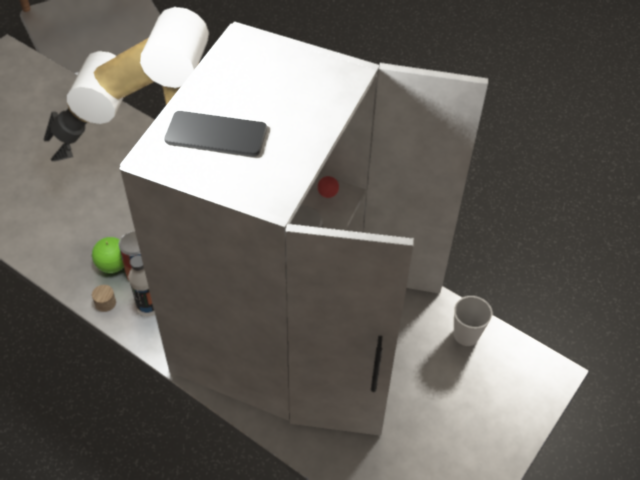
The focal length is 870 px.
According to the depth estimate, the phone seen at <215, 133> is 1.4 m from the camera.
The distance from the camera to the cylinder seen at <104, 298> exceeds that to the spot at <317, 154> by 0.5 m.
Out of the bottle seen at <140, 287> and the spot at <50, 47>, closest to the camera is the bottle seen at <140, 287>.
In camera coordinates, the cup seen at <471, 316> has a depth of 1.9 m.
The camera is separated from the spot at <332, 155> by 1.7 m.
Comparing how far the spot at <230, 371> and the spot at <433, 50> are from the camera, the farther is the spot at <433, 50>.
